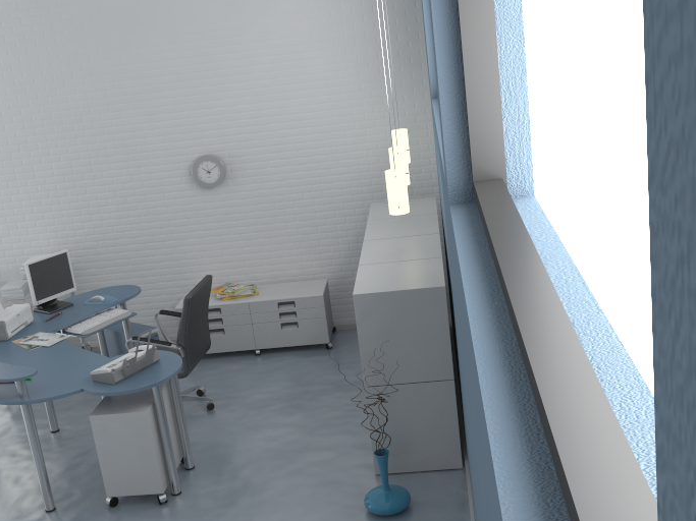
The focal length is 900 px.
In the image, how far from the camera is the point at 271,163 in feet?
24.6

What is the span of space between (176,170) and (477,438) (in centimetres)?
565

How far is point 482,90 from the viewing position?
2990 millimetres

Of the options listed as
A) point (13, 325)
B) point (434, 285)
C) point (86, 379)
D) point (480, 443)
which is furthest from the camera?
point (13, 325)

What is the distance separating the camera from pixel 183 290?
7875 mm

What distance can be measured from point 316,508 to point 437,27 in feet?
10.1

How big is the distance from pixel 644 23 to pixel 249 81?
23.9ft

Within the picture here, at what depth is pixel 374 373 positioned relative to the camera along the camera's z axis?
5211 mm

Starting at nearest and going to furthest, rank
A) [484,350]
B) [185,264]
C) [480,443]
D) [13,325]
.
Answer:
[484,350] → [480,443] → [13,325] → [185,264]

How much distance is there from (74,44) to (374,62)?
2433 millimetres

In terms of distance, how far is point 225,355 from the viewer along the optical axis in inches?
299

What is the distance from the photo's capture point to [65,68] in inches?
291

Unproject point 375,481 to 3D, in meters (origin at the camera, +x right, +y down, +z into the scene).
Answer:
(0.16, 1.31, 5.33)

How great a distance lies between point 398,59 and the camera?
7.19 metres

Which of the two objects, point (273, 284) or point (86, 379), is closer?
point (86, 379)

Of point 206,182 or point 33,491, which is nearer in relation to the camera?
point 33,491

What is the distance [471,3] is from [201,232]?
201 inches

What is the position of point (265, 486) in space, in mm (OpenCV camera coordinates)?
(-495, 1360, 5427)

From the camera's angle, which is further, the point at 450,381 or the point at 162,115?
the point at 162,115

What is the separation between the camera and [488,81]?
117 inches

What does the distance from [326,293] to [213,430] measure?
1753 millimetres

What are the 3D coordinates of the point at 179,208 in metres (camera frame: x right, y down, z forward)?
(-1.42, -0.44, 7.67)

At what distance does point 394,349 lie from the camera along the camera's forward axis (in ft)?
16.9
